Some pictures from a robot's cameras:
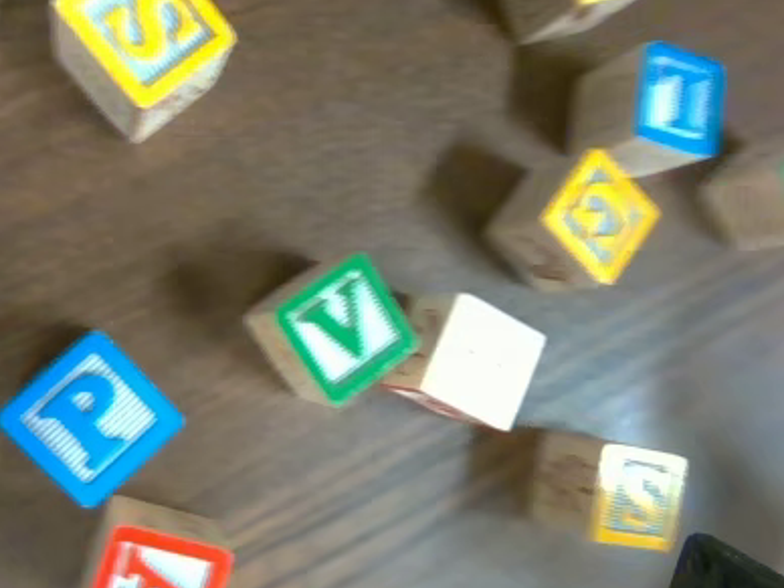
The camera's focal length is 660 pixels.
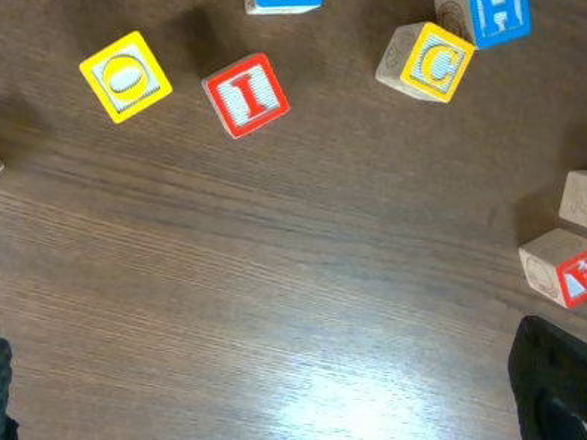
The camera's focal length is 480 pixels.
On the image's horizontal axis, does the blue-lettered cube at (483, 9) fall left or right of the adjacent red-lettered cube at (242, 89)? right
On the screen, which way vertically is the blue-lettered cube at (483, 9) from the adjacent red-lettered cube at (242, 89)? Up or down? up
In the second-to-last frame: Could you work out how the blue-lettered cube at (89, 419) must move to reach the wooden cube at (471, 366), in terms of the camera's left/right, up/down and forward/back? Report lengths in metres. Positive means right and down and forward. [0.10, -0.01, 0.03]
